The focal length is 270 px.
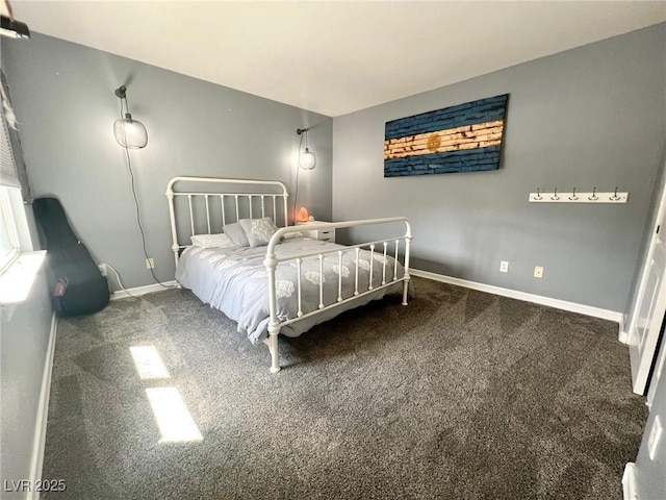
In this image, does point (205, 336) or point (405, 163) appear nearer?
point (205, 336)

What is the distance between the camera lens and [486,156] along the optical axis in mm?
2725

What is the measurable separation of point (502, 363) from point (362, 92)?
10.1 ft

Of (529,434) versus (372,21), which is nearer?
(529,434)

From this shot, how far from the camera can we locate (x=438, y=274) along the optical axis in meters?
3.34

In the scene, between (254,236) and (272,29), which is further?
(254,236)

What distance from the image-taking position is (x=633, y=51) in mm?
1999

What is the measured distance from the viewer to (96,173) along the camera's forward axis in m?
2.42

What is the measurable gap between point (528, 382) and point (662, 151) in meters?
1.98

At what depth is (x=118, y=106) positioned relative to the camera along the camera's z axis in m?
2.46

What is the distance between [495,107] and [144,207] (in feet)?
11.9

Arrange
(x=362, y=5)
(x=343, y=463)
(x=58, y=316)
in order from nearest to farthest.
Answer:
(x=343, y=463)
(x=362, y=5)
(x=58, y=316)

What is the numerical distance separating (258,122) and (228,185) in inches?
35.7

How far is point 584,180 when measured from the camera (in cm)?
229

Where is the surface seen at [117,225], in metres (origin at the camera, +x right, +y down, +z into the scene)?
(-2.08, -0.24, 2.59)

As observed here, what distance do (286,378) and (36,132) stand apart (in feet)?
9.06

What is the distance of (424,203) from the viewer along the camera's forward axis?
3.35 m

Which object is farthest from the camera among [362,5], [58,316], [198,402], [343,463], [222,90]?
[222,90]

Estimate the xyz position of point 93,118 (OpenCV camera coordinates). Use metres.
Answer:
(-2.11, -1.16, 2.36)

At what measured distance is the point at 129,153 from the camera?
8.39 ft

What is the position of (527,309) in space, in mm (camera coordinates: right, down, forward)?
(1804, 556, 2492)

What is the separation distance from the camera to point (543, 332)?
82.3 inches

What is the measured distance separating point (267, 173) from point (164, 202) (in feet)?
4.19
